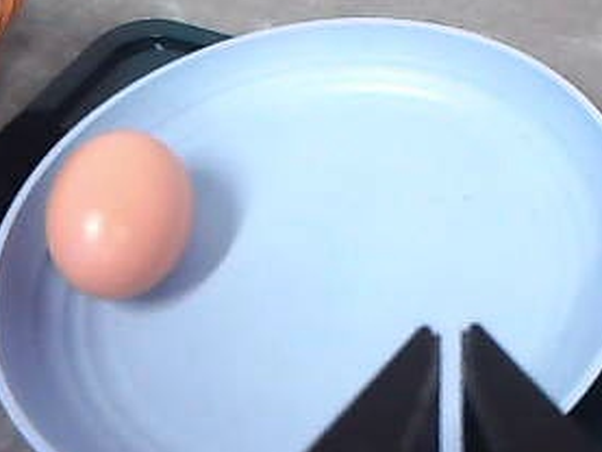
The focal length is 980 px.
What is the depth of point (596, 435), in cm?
27.5
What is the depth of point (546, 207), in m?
0.325
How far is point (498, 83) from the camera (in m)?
0.354
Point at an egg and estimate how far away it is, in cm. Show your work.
Pixel: (120, 198)
Edge pixels: (120, 131), (120, 298)
Span in pixels = 298 − 131 = 167 px
Real span ≈ 5.1 cm
Depth = focal length × real span ÷ span in pixels = 980 × 5.1 ÷ 167 = 29.9 cm
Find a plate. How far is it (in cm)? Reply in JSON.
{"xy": [400, 174], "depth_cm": 34.5}
